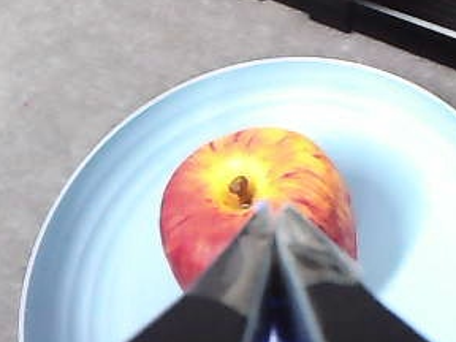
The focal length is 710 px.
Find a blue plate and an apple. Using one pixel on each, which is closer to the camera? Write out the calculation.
Blue plate: pixel (450, 250), depth ≈ 28.6 cm
Apple: pixel (247, 168), depth ≈ 25.1 cm
Comparison: 25.1 < 28.6
Closer: apple
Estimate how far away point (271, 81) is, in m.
0.329
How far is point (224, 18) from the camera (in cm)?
38.1
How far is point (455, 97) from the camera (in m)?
0.331
